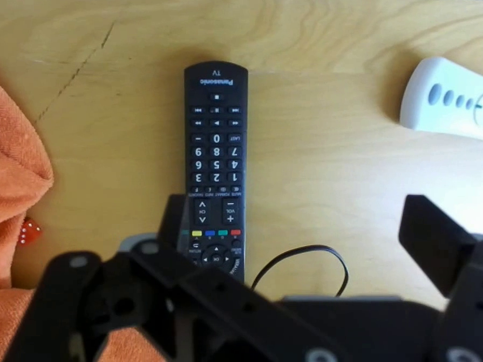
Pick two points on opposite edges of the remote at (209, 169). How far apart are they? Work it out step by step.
Physical span ≈ 4.8 cm
Opposite edges: (185, 169), (245, 171)
Span in the image = √((245 - 185)² + (171 - 169)²) = 60 px
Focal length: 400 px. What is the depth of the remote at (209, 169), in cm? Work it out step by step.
Depth = focal length · physical span / span in the image = 400 · 4.8 / 60 = 32.0 cm
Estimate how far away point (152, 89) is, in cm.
32.6
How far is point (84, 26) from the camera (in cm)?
31.1
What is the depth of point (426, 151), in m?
0.359
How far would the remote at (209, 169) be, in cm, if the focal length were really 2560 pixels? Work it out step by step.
Depth = focal length · physical span / span in the image = 2560 · 4.8 / 60 = 204.8 cm
